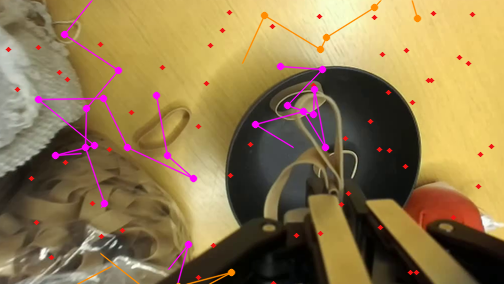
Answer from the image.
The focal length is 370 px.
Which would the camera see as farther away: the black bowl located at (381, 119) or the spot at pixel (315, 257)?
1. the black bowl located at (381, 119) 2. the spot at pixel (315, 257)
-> 1
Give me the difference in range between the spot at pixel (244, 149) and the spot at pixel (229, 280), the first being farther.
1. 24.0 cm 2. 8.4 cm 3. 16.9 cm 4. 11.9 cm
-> 1
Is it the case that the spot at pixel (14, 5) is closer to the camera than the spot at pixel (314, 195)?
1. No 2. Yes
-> 1
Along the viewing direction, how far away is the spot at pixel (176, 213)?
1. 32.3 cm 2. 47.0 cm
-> 1
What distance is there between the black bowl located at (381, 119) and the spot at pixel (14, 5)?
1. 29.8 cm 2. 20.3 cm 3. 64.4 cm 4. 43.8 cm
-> 1
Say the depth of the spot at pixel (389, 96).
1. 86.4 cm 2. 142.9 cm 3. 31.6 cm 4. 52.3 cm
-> 3
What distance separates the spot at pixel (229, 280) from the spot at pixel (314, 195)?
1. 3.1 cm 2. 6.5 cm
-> 2
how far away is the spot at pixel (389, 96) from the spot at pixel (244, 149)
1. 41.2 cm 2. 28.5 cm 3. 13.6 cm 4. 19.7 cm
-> 3
